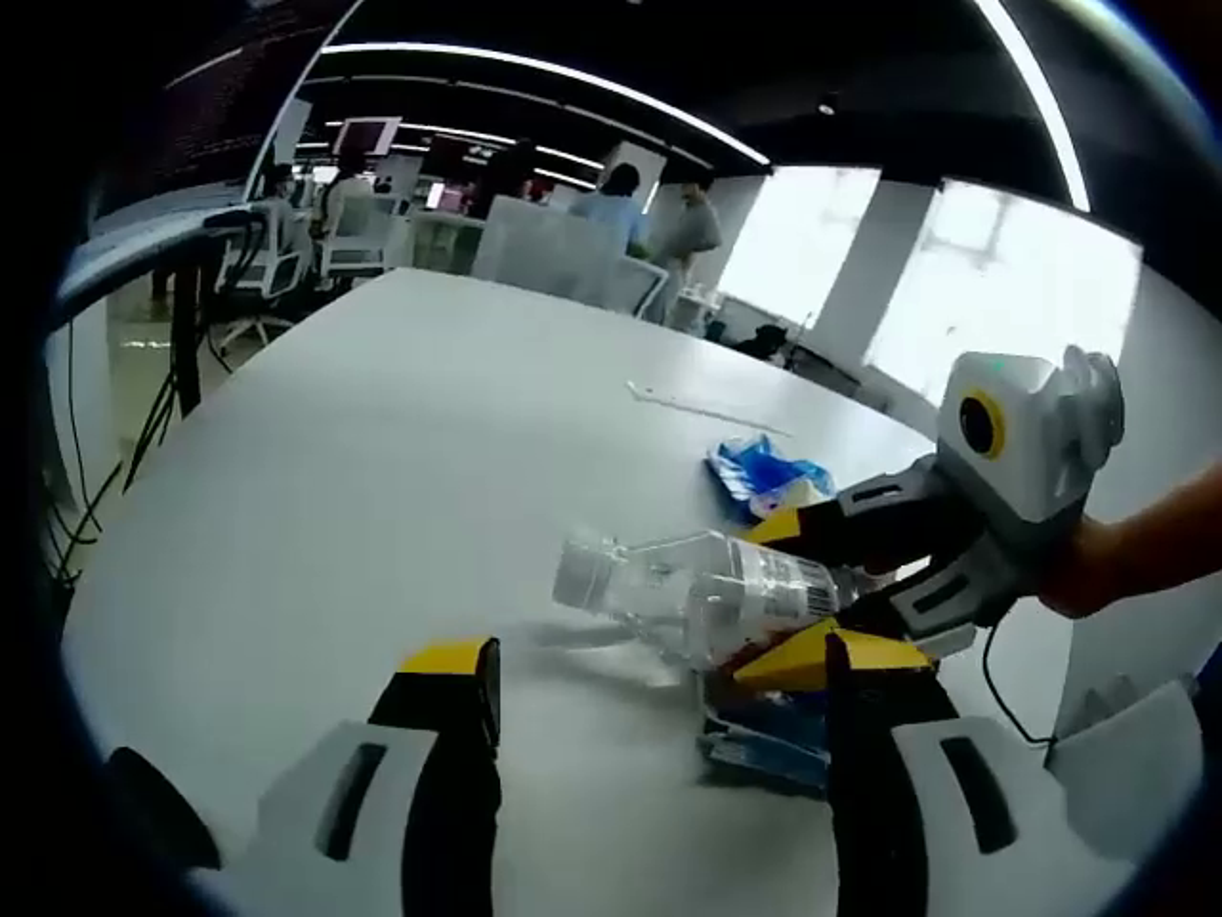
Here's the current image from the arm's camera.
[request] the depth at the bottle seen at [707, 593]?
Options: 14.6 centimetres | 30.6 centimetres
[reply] 14.6 centimetres
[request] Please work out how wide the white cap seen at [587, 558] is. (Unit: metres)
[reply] 0.019 metres
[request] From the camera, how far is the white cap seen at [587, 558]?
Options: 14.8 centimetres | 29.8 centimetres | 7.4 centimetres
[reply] 14.8 centimetres
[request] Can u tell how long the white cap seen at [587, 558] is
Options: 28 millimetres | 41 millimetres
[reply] 28 millimetres
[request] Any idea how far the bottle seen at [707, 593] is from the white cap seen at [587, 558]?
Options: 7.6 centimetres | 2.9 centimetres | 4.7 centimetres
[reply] 4.7 centimetres
